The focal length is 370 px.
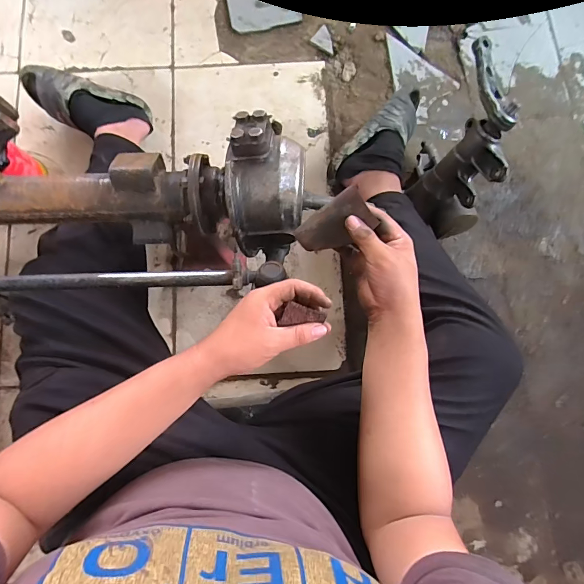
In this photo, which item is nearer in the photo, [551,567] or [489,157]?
[489,157]

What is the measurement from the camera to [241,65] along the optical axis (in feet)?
2.993

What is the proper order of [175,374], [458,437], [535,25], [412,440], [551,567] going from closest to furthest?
[175,374], [412,440], [458,437], [551,567], [535,25]

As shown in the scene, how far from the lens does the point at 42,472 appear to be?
1.138 feet

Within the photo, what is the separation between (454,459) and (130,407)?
0.428 m

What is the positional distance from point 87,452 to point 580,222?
102.7 centimetres

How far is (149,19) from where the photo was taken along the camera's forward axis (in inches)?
36.02

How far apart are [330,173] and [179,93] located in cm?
44.8

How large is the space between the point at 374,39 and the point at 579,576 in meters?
1.244

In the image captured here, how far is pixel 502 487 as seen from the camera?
766 mm

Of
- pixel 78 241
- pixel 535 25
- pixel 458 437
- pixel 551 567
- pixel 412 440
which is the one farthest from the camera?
pixel 535 25

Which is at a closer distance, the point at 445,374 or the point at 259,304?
the point at 259,304

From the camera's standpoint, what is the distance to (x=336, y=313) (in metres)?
0.863

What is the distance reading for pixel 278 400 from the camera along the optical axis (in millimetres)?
596

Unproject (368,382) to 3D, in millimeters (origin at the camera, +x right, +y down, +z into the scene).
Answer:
(95, 113, 458)

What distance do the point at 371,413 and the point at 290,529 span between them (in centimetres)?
16.3

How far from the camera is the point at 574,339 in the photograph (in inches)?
32.03

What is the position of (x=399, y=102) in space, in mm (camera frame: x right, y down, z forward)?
(227, -399, 775)

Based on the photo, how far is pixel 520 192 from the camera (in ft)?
2.766

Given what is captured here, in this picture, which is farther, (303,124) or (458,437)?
(303,124)

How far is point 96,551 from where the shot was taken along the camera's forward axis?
0.263 m

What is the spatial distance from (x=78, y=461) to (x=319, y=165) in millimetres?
764

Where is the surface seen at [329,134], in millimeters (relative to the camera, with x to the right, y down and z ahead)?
(90, -383, 894)
